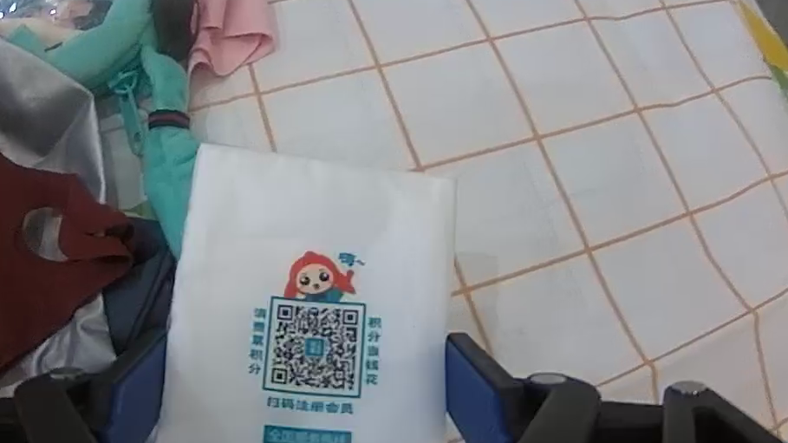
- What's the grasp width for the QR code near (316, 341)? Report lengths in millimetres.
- 19 mm
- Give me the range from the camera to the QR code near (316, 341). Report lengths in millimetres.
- 134 mm
